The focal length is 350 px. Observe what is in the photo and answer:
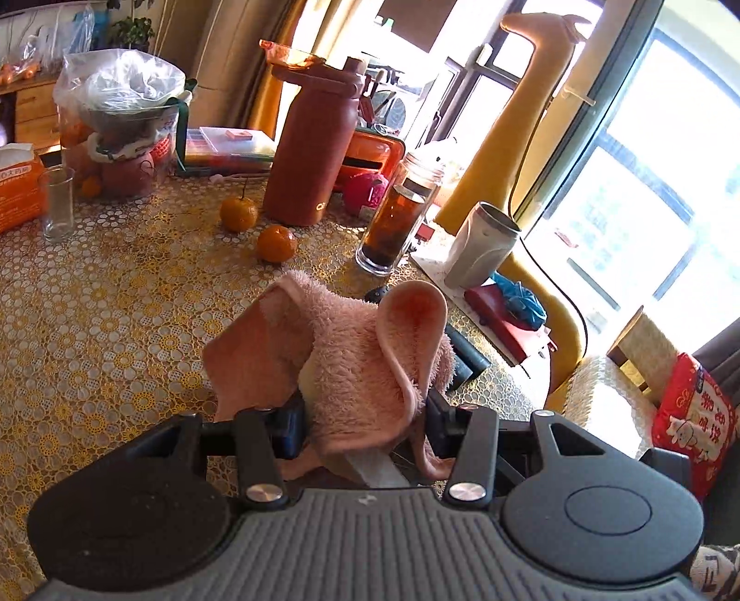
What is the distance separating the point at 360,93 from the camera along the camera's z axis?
0.41 metres

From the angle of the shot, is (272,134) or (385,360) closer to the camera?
(385,360)

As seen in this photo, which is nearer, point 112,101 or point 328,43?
point 112,101

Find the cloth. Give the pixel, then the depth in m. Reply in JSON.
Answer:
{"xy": [352, 365], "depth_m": 0.116}

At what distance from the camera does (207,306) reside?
33.3 cm

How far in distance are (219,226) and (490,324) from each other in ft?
1.40

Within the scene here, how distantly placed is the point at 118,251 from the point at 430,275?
457 millimetres

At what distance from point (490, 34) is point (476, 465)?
3.15 metres

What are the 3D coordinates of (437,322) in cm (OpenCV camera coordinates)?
(2.7, 0.5, 13.0)

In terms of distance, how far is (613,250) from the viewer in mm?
2096

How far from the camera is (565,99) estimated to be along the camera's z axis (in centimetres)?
82.7

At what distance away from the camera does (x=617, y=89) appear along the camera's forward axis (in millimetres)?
754

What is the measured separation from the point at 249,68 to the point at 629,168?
2.47 m

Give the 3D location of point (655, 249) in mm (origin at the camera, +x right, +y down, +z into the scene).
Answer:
(2149, -439, 1867)

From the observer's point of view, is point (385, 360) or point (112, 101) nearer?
point (385, 360)

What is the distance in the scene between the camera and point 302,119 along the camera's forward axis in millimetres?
408

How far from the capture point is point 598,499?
4.9 centimetres

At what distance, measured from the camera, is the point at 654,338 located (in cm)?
72.0
